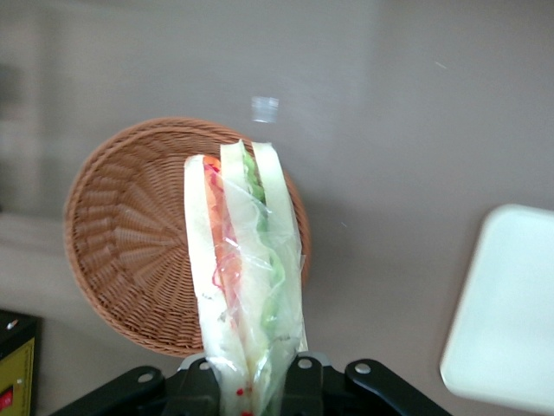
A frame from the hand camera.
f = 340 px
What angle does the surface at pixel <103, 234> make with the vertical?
~31 degrees
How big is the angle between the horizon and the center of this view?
~80 degrees
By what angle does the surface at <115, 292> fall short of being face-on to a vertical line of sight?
~62 degrees
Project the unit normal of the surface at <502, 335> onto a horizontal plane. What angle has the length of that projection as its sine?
~1 degree
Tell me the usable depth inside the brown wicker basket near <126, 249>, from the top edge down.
~5 cm
